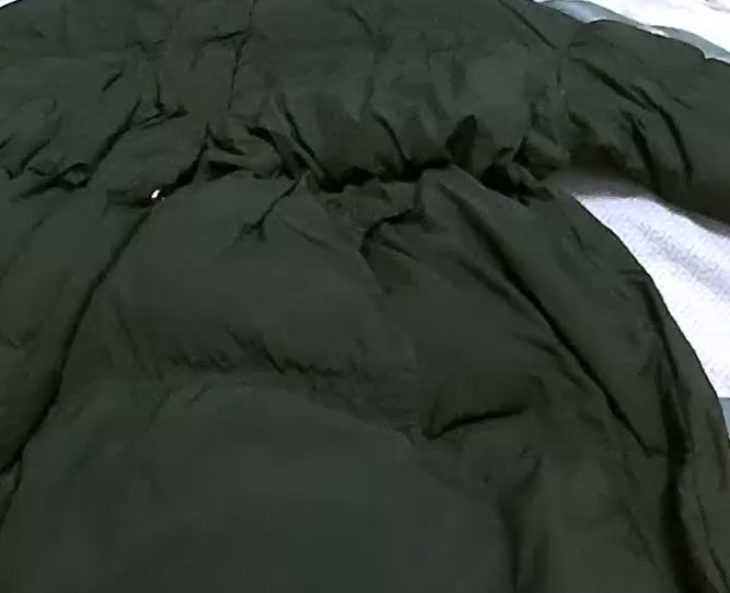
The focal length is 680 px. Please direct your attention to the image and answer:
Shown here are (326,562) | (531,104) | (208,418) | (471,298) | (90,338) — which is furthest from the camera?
(531,104)

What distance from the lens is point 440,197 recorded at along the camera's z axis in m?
0.307

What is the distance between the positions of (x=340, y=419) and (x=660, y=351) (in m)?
0.145

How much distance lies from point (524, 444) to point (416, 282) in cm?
8.0

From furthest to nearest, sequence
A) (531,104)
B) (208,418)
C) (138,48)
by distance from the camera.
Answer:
1. (138,48)
2. (531,104)
3. (208,418)

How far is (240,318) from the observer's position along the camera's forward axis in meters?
0.234

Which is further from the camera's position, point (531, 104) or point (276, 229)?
point (531, 104)

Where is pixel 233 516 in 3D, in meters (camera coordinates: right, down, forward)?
(-0.039, 0.064, 0.188)

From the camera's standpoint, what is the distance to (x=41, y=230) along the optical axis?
0.918 ft

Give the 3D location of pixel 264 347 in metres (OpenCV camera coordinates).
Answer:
(-0.034, 0.017, 0.229)

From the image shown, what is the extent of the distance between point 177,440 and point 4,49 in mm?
433

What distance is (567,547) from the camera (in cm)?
19.2

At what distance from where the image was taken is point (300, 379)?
0.227 m

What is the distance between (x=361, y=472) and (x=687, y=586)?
0.124m

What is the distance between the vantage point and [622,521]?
0.216 meters

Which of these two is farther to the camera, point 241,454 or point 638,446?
point 638,446

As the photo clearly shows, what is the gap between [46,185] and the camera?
337mm

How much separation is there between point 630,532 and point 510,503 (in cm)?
4.8

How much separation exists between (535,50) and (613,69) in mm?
55

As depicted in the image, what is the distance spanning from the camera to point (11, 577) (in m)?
0.173

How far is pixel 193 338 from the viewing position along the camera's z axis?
23.2 cm

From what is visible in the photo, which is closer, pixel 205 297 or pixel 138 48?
pixel 205 297

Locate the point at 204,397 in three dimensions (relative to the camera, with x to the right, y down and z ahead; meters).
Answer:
(-0.053, 0.032, 0.217)
